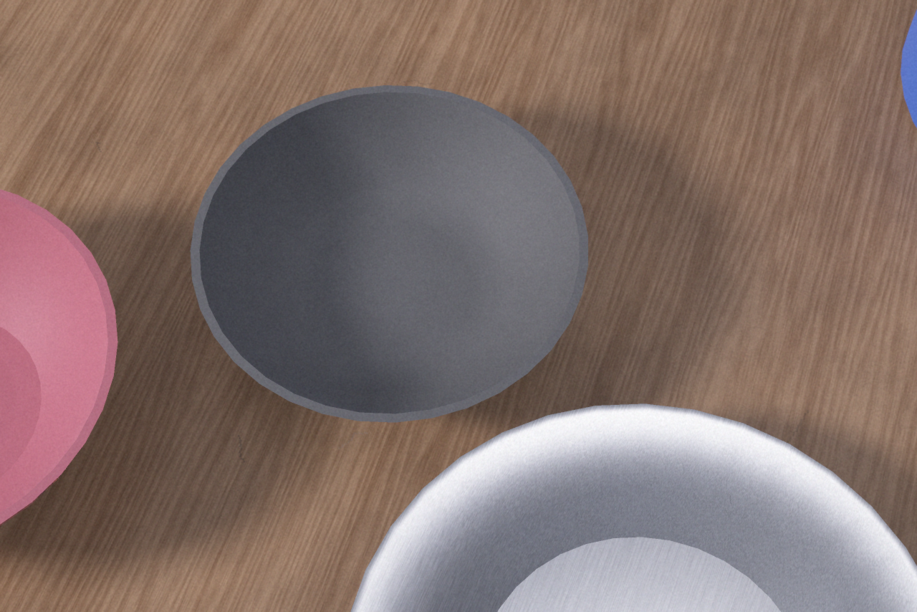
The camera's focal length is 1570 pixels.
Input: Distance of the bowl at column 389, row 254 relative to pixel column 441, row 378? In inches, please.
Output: 2.1
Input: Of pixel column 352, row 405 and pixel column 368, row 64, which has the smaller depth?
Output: pixel column 352, row 405
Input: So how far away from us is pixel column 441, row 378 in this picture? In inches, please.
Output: 20.5
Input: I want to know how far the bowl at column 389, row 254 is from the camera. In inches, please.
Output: 21.6
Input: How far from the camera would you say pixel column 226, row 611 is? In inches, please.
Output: 19.2
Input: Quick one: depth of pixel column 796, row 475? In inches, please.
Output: 19.4
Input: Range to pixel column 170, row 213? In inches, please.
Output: 22.1
